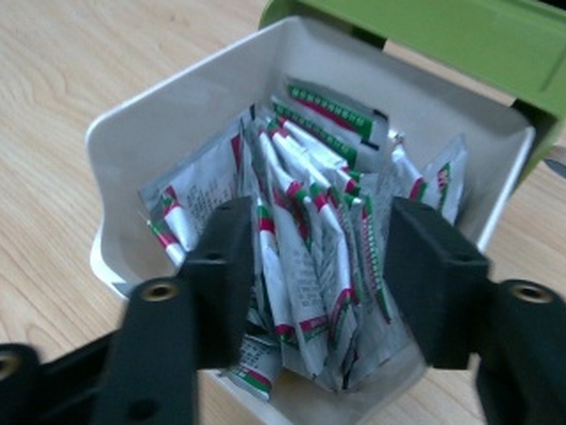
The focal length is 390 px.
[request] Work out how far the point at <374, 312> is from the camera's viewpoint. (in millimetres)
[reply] 153
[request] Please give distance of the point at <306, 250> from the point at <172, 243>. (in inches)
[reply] 2.3
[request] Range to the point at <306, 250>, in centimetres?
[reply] 17.2
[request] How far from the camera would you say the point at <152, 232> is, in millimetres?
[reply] 184
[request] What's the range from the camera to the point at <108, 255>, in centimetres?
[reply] 16.9
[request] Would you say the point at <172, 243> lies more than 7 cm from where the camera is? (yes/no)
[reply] yes
